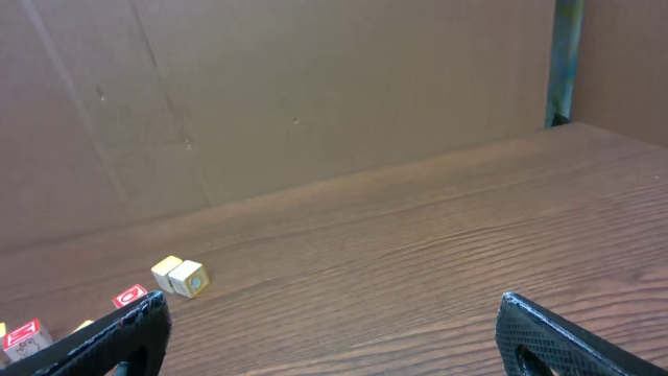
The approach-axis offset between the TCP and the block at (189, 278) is 24.3 centimeters.
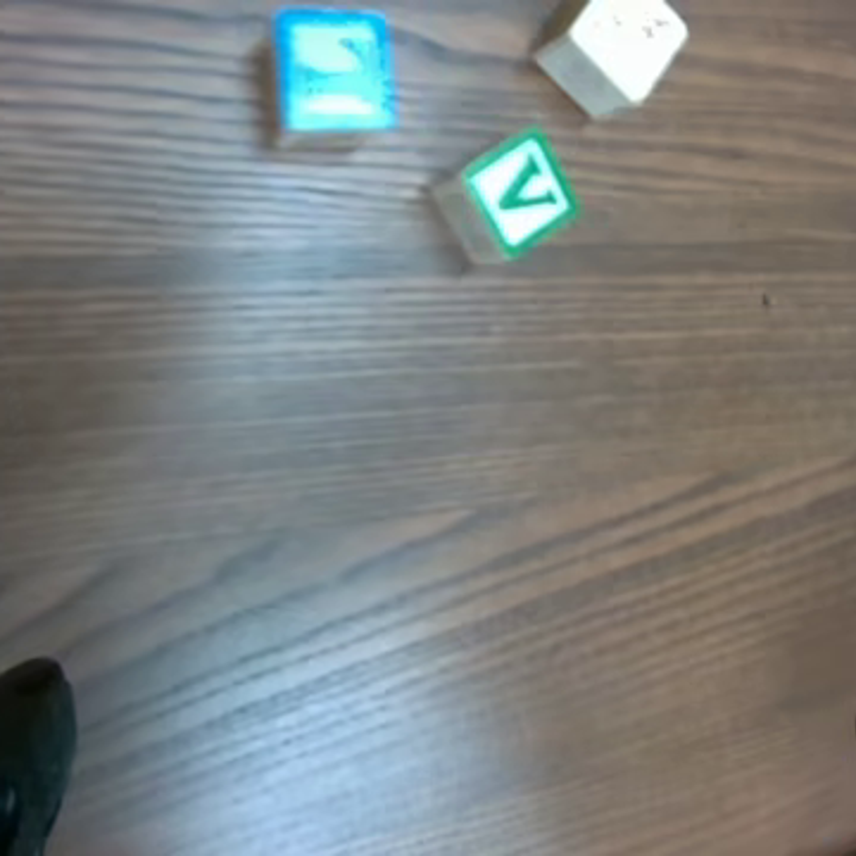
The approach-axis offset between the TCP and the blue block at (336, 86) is 15.5 centimeters.
